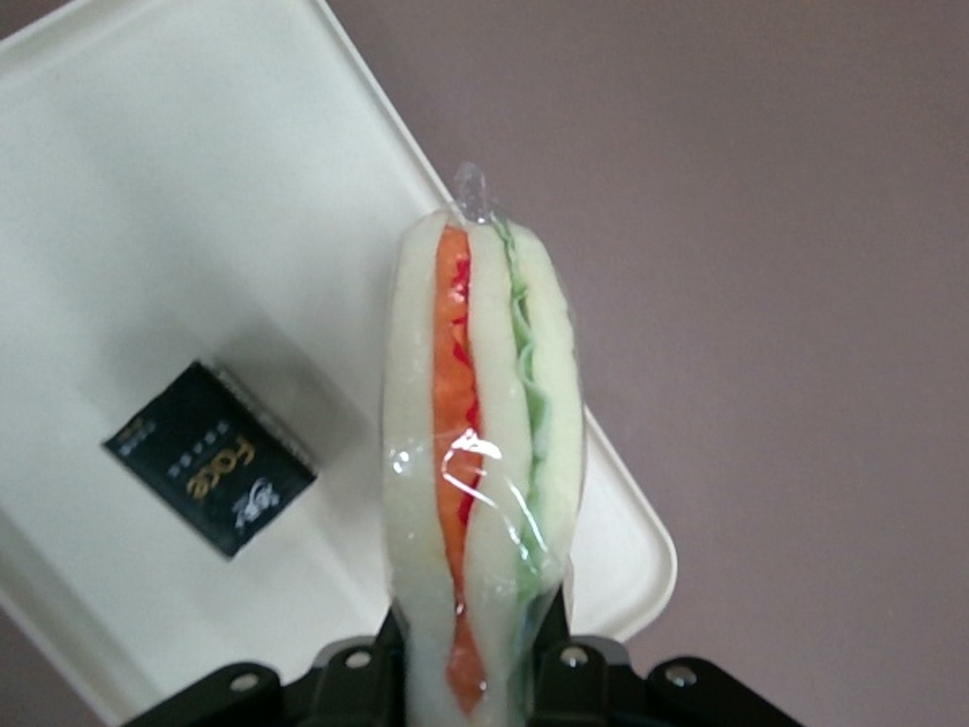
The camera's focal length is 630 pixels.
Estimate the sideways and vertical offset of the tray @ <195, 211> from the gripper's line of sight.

14.2cm to the left, 11.7cm up

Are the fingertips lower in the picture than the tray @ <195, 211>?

yes

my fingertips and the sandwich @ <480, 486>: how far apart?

~5.0cm

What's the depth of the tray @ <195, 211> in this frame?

~28.4cm

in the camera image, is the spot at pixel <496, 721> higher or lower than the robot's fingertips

lower

